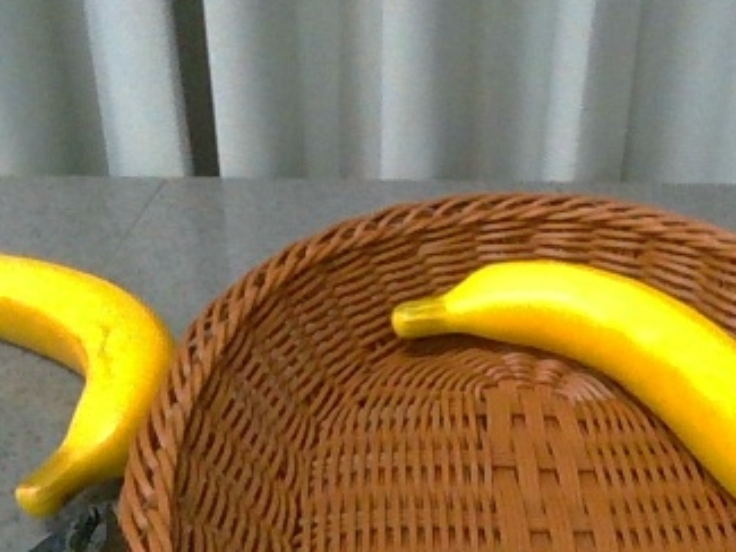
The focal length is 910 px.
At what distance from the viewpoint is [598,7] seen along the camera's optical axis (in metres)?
0.580

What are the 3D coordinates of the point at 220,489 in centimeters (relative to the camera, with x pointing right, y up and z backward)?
(-4.5, -6.6, -27.4)

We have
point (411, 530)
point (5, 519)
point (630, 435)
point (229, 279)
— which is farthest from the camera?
point (229, 279)

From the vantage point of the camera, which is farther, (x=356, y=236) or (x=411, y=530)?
(x=356, y=236)

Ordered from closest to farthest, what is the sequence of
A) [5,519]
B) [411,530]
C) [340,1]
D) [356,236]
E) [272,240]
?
[411,530]
[5,519]
[356,236]
[272,240]
[340,1]

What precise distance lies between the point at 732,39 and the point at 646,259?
28.8cm

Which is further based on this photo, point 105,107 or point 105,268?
point 105,107

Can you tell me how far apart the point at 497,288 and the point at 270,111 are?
0.298 meters

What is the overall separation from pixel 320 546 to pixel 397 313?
121mm

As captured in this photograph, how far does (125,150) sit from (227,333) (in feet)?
1.202

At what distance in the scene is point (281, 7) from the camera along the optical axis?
604 millimetres

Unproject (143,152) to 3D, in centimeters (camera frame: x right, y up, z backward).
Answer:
(-15.6, 8.6, -63.8)

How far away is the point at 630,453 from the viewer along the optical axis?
33.5cm

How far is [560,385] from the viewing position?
37.4 centimetres

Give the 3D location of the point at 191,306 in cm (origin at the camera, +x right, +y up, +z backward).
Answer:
(-9.1, -1.6, -46.6)

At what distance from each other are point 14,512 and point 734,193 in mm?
492

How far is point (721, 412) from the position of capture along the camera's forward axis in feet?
1.009

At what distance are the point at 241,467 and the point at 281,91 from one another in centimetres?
38.7

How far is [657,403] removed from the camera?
337mm

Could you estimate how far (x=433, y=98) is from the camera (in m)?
0.614

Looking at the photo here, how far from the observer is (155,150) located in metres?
0.634

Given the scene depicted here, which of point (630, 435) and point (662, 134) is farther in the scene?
point (662, 134)

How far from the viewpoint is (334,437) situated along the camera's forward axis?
0.347 metres
